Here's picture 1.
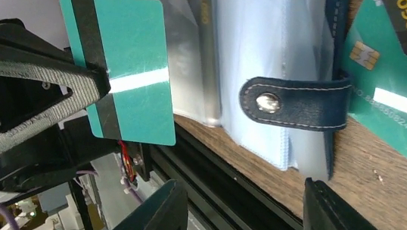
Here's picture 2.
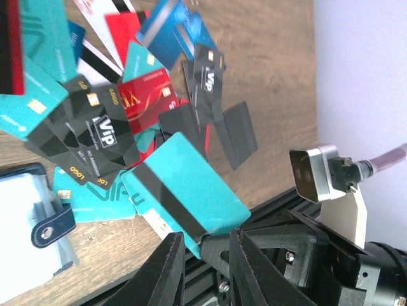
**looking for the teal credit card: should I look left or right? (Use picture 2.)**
left

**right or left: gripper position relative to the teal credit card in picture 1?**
right

